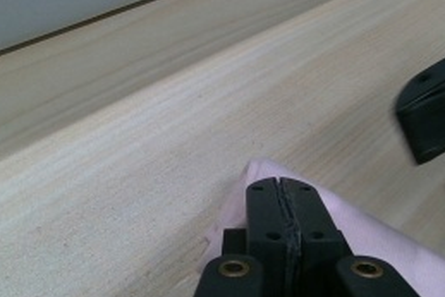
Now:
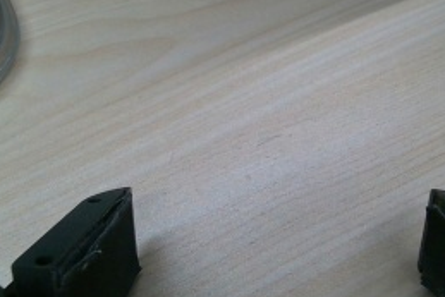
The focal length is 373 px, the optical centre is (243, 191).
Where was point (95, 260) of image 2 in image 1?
on the gripper
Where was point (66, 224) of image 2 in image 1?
on the gripper
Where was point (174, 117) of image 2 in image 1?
out of view
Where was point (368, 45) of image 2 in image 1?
[44, 181]
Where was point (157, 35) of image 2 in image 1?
out of view
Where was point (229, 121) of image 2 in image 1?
out of view
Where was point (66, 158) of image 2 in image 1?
out of view
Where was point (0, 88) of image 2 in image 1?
out of view
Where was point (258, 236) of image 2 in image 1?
out of view
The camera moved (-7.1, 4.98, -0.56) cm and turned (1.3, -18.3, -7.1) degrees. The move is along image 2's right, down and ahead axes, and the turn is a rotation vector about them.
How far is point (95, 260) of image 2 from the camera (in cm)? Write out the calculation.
Same point in image 1: it moves with the camera, so can't triangulate
Depth ≈ 7.0 cm
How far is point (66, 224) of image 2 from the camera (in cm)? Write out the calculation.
Same point in image 1: it moves with the camera, so can't triangulate
Depth ≈ 7.3 cm
